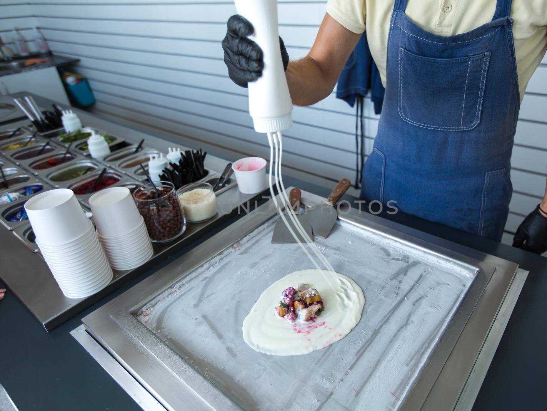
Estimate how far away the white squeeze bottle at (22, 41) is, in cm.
422.7
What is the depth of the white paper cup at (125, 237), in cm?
106.5
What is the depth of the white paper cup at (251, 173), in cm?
145.1
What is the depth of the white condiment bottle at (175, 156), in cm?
163.1
